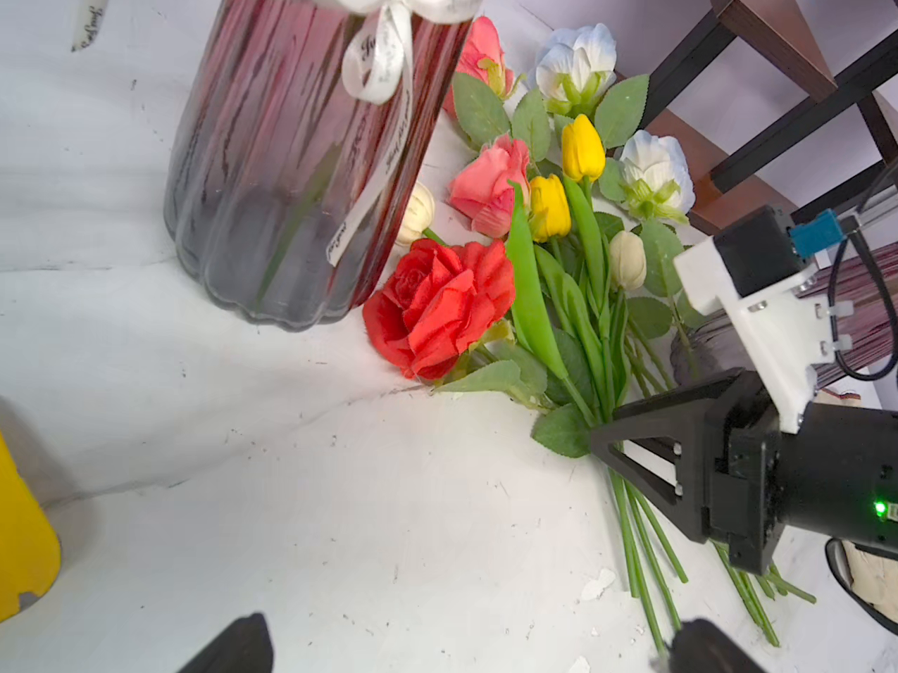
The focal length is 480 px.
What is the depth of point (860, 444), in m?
0.199
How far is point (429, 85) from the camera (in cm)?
15.2
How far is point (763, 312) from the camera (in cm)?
20.1
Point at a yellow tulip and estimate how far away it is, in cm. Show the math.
Location: (581, 143)
Edges: (580, 115), (585, 177)
Apparent size = √((585 - 580)² + (177 - 115)²) = 62 px
Physical size ≈ 5.0 cm
Depth = focal length · physical size / apparent size = 480 · 5.0 / 62 = 38.7 cm
